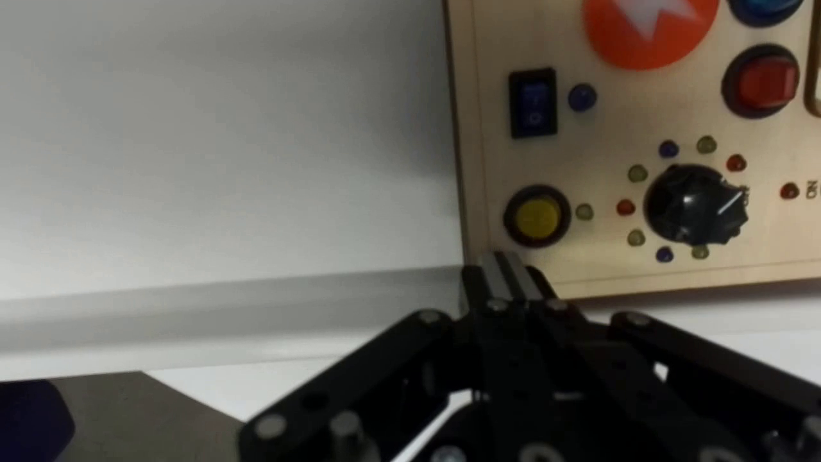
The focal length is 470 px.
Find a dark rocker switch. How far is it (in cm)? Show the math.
Location: (534, 102)
Edge pixels: (531, 70), (534, 136)
Apparent size = √((534 − 531)² + (136 − 70)²) = 66 px
Actual size ≈ 2.1 cm
Depth = focal length × actual size / apparent size = 470 × 2.1 / 66 = 15.0 cm
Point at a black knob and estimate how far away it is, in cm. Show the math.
Location: (696, 203)
Edge pixels: (687, 244), (707, 167)
Apparent size = √((707 − 687)² + (244 − 167)²) = 80 px
Actual size ≈ 2.6 cm
Depth = focal length × actual size / apparent size = 470 × 2.6 / 80 = 15.3 cm
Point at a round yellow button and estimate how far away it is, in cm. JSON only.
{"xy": [538, 218], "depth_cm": 16.3}
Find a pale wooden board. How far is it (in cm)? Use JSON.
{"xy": [603, 256], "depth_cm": 16.9}
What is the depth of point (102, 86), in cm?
17.8
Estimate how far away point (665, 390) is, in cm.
9.1
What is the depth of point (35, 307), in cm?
20.6
